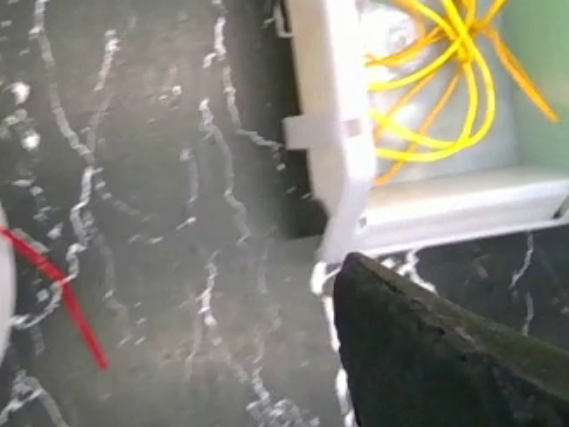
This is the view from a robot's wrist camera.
> So how far away from us is the surface at x=306, y=377 in this picture in inches? A rough figure will do.
Approx. 14 inches.
> please estimate depth for the surface at x=384, y=254
Measure in inches. A rough figure will do.
Approx. 14 inches.
> Distance of the surface at x=497, y=199 from the lens in inches? A rough figure will do.
Approx. 13 inches.
> depth from camera for the surface at x=146, y=121
Measure in inches. A rough figure will do.
Approx. 13 inches.
> what is distance of the surface at x=102, y=61 to the camera
Measure in inches. A rough figure will do.
Approx. 13 inches.
> Tell me the distance between the camera and the surface at x=562, y=301. Measure in inches. A rough figure will do.
Approx. 15 inches.
> How far is the surface at x=543, y=260 from me, looking through this camera in inches? A rough figure will do.
Approx. 15 inches.
> The surface at x=306, y=377 to the surface at x=384, y=254, how far in inches? A rough figure will do.
Approx. 3 inches.
